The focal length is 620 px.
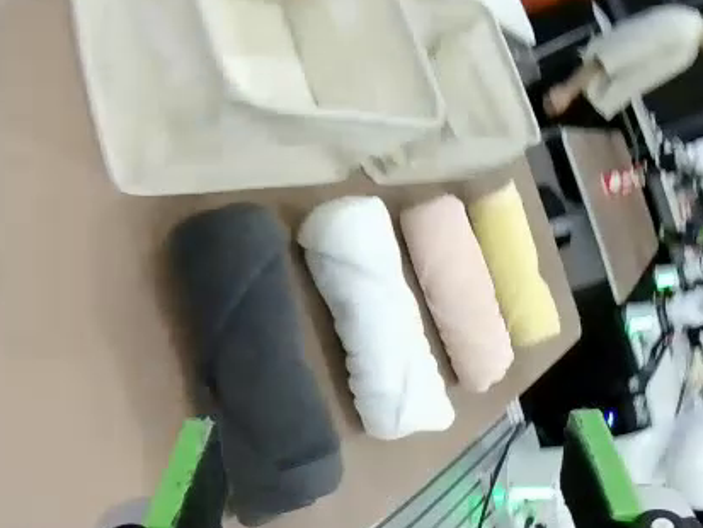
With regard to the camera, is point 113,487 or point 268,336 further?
point 268,336

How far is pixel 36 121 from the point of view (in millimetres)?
376

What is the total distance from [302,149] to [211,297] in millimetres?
154

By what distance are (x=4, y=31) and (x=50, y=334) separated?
0.705 feet

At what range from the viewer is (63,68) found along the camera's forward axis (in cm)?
40.3

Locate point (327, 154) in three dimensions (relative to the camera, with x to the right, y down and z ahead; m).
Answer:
(-0.021, -0.097, 0.541)

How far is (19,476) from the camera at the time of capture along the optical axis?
0.30 m

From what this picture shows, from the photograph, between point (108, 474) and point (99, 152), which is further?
point (99, 152)

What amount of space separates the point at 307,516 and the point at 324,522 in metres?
0.02

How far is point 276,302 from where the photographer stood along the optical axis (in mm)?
413

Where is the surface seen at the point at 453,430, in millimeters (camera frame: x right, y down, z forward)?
(112, 185, 664)

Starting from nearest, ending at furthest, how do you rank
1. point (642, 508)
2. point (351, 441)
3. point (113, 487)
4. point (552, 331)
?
point (642, 508)
point (113, 487)
point (351, 441)
point (552, 331)

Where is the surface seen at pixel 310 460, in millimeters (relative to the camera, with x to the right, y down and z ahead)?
(-27, 128, 388)

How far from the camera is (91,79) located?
41.5 cm

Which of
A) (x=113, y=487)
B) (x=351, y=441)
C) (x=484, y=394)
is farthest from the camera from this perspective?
(x=484, y=394)

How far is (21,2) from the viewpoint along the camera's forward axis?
0.38m

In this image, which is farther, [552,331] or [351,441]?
[552,331]

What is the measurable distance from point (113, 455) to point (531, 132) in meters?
0.69

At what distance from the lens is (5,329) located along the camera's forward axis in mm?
323

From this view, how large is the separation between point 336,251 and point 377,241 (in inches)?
1.43

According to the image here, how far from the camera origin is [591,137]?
86.69 inches

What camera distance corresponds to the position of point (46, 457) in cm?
31.9

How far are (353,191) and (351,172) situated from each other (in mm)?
21
